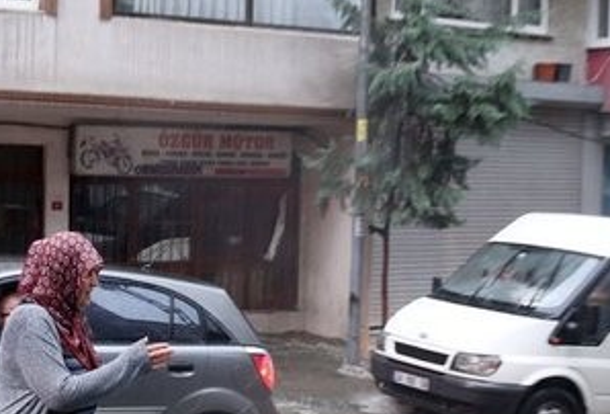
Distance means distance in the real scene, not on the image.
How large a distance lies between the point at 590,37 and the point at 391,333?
7965 millimetres

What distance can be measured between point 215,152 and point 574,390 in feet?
21.3

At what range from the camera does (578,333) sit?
1061 centimetres

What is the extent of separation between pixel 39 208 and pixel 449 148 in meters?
4.86

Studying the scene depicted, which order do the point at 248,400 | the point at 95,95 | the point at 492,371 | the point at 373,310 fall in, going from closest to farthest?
the point at 248,400
the point at 492,371
the point at 95,95
the point at 373,310

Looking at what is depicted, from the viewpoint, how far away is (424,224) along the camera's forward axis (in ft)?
45.4

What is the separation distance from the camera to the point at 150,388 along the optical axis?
7.83 metres

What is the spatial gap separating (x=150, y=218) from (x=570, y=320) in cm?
646

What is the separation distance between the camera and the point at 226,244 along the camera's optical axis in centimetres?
1615

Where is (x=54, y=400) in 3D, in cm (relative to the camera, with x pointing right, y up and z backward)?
(-88, -68, -432)

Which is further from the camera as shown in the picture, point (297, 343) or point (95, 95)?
point (297, 343)

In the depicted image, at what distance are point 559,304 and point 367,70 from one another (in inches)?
161

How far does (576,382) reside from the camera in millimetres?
10639

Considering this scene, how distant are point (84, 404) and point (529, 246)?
7.68 m

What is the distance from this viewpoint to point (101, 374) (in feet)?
14.2

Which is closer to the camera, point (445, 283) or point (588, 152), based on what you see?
point (445, 283)

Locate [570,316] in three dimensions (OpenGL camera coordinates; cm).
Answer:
(219, -91, -1060)

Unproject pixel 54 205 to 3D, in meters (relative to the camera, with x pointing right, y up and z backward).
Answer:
(-2.99, 0.02, -14.85)

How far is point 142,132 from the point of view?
15259 mm

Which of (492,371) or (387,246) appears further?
(387,246)

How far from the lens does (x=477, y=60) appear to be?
44.5 feet

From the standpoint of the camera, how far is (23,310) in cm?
445

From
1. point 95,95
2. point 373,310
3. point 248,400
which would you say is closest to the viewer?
point 248,400
